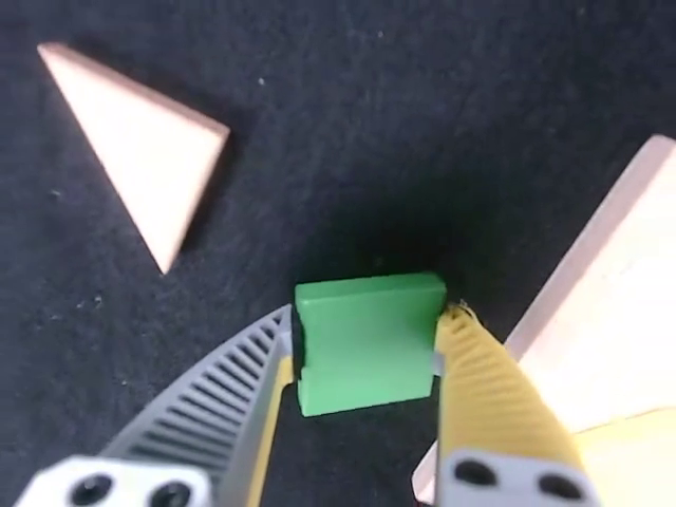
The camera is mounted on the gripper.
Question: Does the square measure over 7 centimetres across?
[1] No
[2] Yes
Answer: [1]

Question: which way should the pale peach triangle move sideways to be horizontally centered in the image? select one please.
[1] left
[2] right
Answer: [2]

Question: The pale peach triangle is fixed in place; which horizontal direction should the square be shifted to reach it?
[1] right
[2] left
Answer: [2]

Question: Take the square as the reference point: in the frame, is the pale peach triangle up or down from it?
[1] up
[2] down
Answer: [1]

